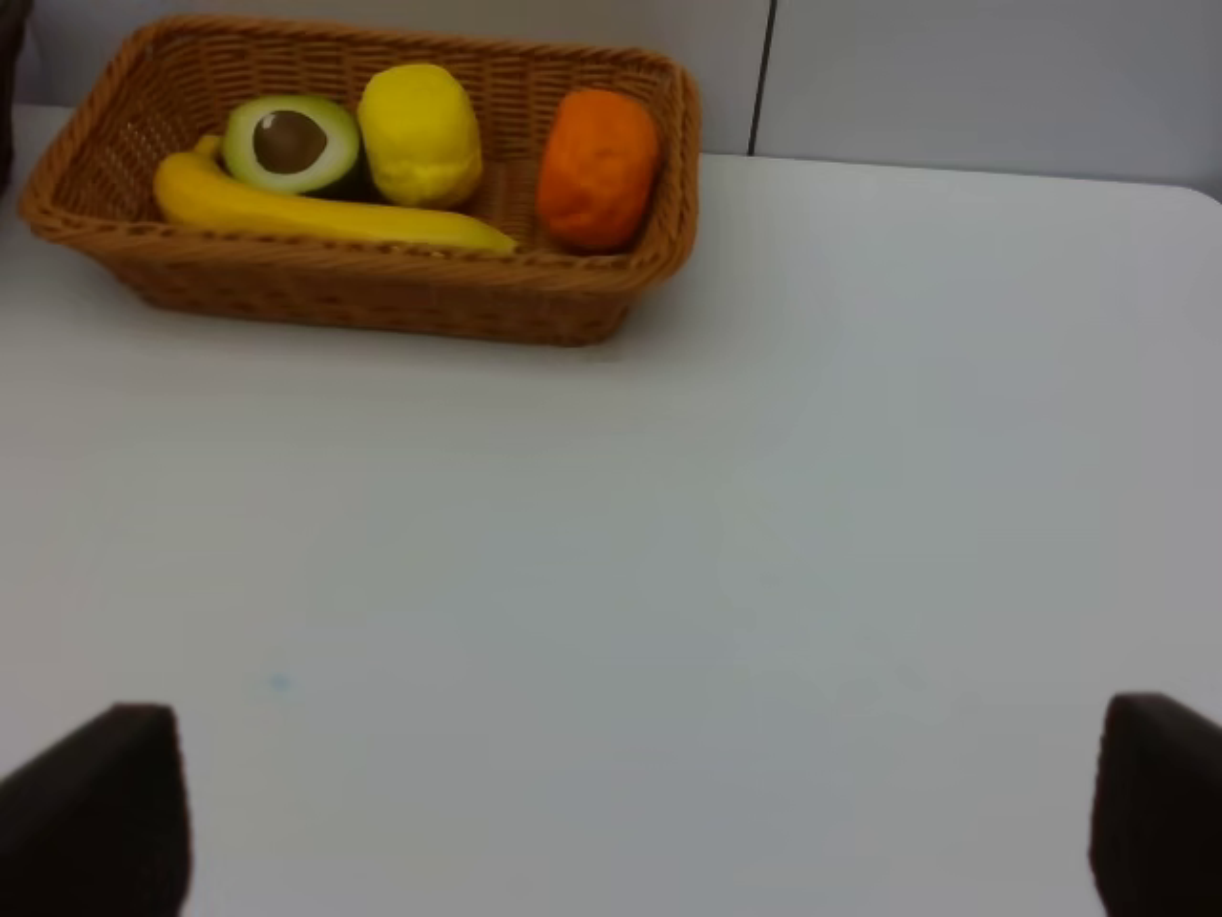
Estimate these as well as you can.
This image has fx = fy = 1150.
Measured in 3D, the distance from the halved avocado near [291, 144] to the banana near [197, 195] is 51 millimeters.
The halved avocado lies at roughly 558 millimeters from the camera.
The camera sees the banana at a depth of 542 millimeters.
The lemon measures 53 millimeters across.
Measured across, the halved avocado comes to 69 millimeters.
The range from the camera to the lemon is 551 millimeters.
